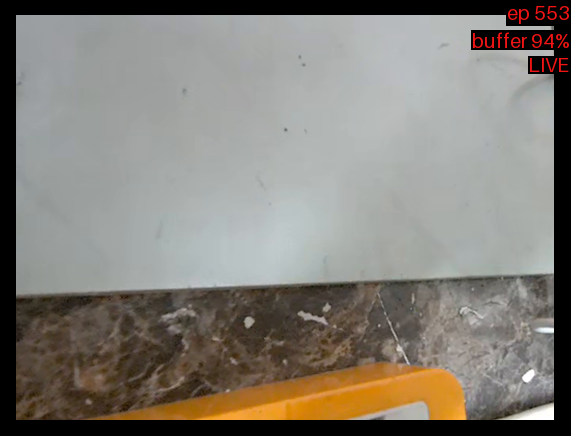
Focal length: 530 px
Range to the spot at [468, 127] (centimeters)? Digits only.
18.9

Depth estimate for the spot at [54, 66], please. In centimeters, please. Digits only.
13.7

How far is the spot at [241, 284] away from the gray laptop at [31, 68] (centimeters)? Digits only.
6.7

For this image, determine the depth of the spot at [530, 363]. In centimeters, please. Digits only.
20.1

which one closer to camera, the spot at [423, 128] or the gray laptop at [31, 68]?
gray laptop at [31, 68]

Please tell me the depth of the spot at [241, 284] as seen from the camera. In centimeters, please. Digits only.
14.6

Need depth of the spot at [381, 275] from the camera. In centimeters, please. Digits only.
16.4

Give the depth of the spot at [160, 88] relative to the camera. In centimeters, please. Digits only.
14.6

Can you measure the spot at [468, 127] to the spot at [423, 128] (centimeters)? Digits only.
2.1

